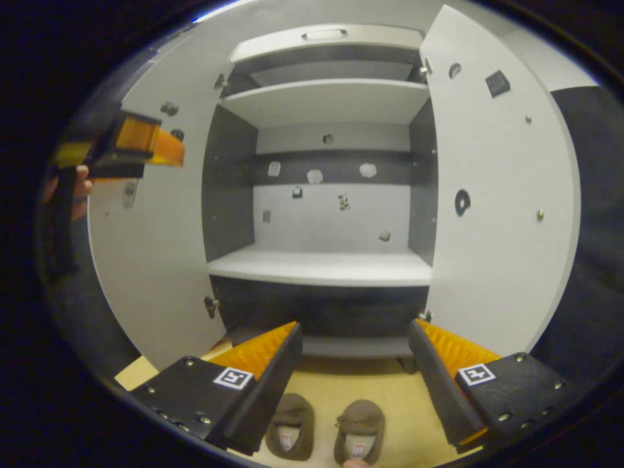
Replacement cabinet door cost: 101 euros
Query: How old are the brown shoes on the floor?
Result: I can't tell from the photo.
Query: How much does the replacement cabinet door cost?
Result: 101 euros
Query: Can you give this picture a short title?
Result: Open White Cabinet
Query: Depth check: which is nearer the camera, pixel <532, 247> or the shoe cabinet @ <326, 266>? Answer in a sentence.
Result: Looking at pixel <532, 247> and the shoe cabinet @ <326, 266>, what sits nearer the lens is pixel <532, 247>.
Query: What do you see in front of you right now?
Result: I see a white cabinet with its doors wide open and small items stuck to its back panel and doors, with a pair of brown shoes on the pale floor and black and orange gripper fingers in the foreground.
Query: What's the difference between how far pixel <253, 223> is and how far pixel <407, 388> is from the camera? Report lengths in cm. Answer in a sentence.
Result: Along the optical axis, pixel <253, 223> is offset behind pixel <407, 388> by 36 cm.
